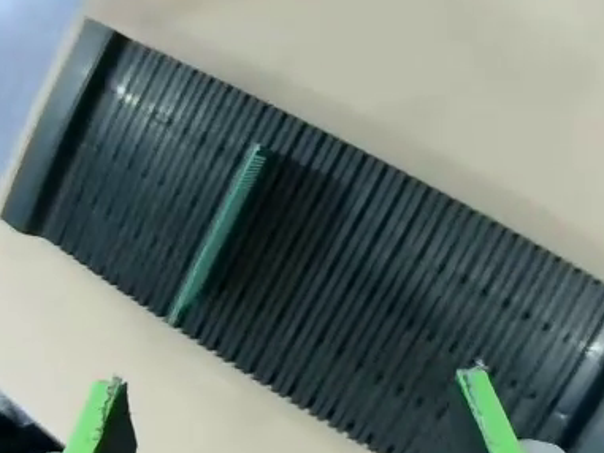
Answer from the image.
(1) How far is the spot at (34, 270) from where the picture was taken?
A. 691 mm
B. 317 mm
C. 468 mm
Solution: C.
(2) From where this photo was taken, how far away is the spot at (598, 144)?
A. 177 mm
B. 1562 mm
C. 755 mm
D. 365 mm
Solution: D.
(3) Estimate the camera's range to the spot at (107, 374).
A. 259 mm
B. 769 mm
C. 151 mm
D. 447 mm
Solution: D.
